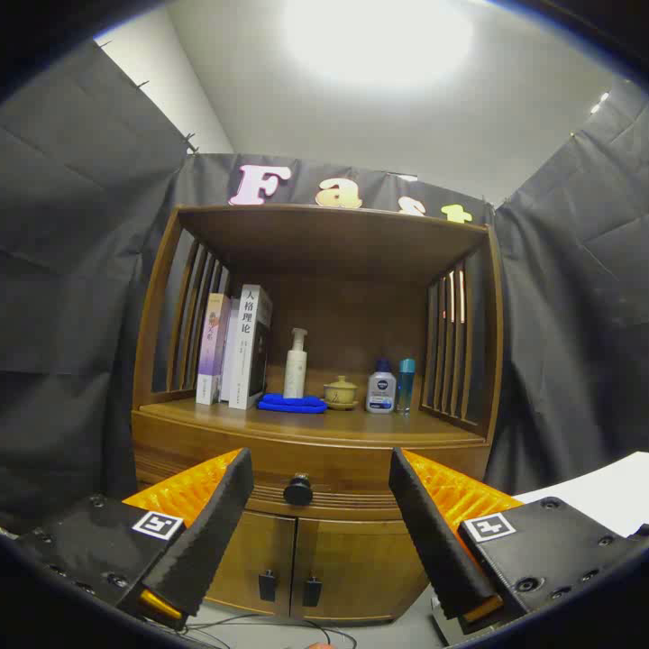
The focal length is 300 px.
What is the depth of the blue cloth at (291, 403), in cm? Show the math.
Physical size: about 13.7 cm
Edge pixels: (257, 401), (326, 406)
Apparent size = sqrt((326 - 257)^2 + (406 - 401)^2) = 69 px
Depth = focal length * physical size / apparent size = 300 * 13.7 / 69 = 59.6 cm
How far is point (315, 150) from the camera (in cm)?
217.3
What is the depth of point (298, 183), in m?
1.333
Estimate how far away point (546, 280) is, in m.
1.071
